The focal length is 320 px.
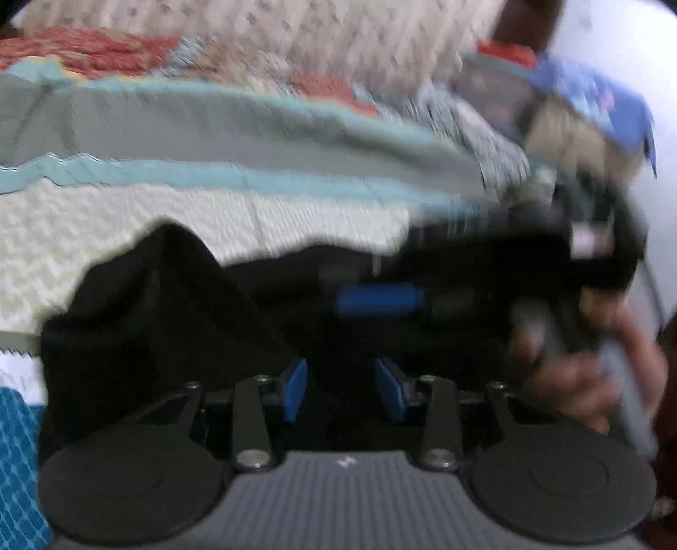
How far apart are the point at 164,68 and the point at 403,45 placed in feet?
3.567

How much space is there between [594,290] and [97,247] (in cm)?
37.8

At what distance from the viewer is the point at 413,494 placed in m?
0.049

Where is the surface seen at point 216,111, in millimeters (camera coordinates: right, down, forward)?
(-256, -353, 510)

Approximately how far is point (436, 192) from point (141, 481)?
0.729 meters

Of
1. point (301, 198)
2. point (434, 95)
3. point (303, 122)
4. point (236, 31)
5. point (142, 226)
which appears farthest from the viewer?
point (434, 95)

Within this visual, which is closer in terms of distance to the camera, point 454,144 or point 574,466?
point 574,466

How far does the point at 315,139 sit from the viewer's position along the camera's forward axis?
0.612 meters

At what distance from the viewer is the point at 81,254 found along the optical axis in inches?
8.45

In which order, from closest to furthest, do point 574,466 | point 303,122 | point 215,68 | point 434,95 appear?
point 574,466 < point 303,122 < point 215,68 < point 434,95

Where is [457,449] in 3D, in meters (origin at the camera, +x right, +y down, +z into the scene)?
(0.025, 0.036, 0.060)

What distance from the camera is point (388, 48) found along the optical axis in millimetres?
1133

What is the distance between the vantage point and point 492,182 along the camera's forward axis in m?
0.835

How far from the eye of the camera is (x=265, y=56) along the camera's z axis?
0.806m

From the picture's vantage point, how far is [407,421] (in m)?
0.093

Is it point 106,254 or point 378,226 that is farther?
point 378,226

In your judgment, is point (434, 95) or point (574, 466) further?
point (434, 95)

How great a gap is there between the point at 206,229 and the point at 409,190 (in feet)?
1.430

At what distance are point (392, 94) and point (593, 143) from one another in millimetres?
998

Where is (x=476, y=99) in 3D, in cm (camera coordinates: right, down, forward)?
(59.8, -87.1, 115.2)

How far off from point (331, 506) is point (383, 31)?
158.9 centimetres

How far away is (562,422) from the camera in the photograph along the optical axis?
0.205 feet

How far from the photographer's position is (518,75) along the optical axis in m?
0.916
